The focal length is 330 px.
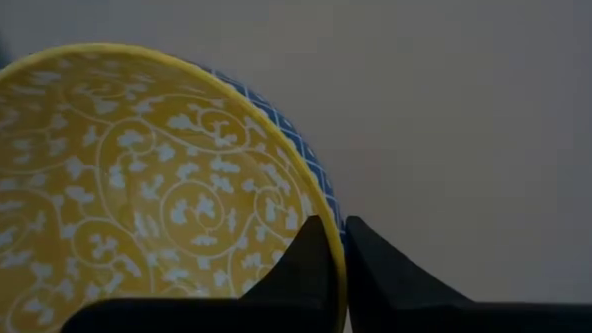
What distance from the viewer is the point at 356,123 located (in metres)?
0.18

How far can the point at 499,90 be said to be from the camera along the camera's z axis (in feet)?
0.51

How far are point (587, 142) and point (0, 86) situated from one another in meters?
0.23

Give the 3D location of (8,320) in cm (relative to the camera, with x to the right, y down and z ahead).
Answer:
(-10.0, 5.3, 11.3)

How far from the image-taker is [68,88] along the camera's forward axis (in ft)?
0.34

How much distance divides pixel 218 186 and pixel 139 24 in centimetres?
16.6

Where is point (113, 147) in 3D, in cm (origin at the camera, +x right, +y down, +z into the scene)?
(-7.1, -0.7, 12.6)

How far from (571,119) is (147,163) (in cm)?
18.8

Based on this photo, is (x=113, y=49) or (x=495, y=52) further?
(x=495, y=52)

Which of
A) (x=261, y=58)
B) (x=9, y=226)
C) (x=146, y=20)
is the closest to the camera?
(x=9, y=226)

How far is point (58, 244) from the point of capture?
0.13 m

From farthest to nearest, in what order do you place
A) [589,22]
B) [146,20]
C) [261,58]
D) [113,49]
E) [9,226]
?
1. [146,20]
2. [261,58]
3. [589,22]
4. [9,226]
5. [113,49]

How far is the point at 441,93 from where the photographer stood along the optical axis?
6.48 inches

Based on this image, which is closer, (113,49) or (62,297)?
(113,49)

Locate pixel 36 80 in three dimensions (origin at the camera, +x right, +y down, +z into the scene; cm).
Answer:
(-7.8, -2.6, 9.9)

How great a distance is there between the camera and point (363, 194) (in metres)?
0.18

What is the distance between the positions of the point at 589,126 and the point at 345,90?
11.5 centimetres

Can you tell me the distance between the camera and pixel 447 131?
164 millimetres

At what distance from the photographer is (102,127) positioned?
121 mm

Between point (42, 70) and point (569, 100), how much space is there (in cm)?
20.7

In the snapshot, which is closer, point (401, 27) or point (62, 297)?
point (62, 297)

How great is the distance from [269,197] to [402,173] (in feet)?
0.27

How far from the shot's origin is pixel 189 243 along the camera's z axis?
134mm
